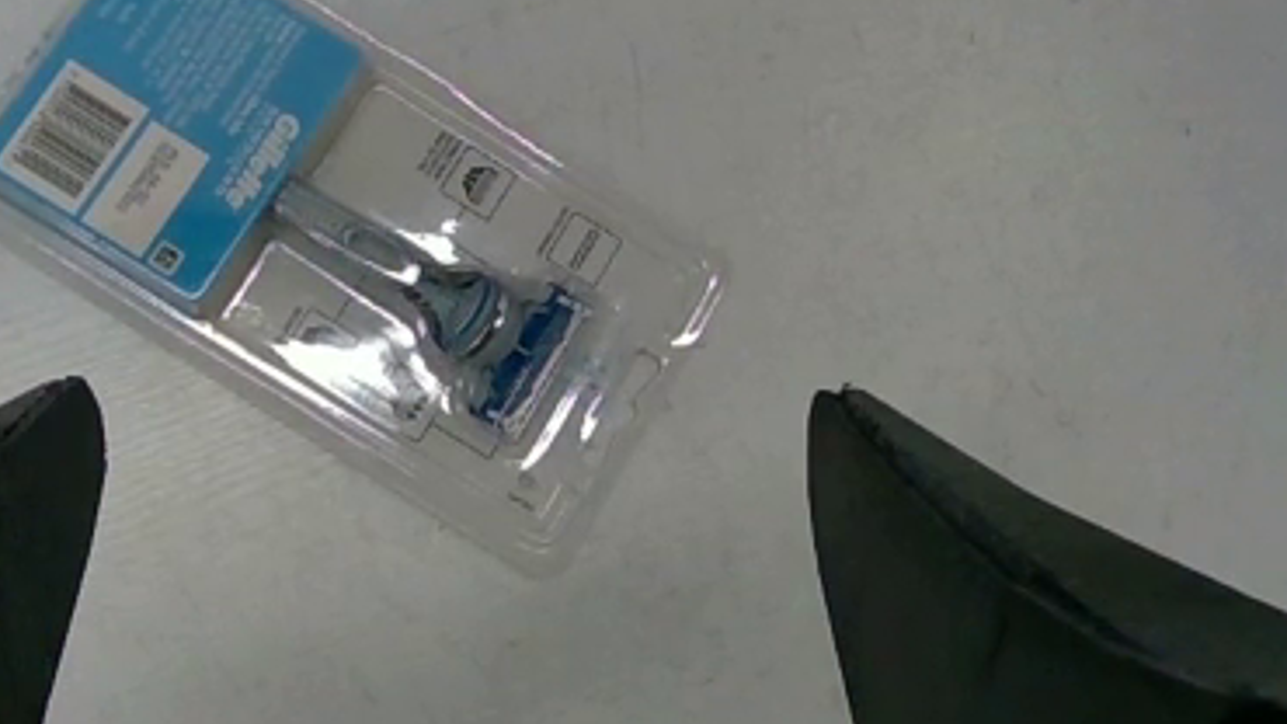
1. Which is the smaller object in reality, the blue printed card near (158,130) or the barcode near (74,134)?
barcode
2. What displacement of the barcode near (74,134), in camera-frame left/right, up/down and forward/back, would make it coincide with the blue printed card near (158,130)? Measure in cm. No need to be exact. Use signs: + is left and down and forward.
(-2, +0, +0)
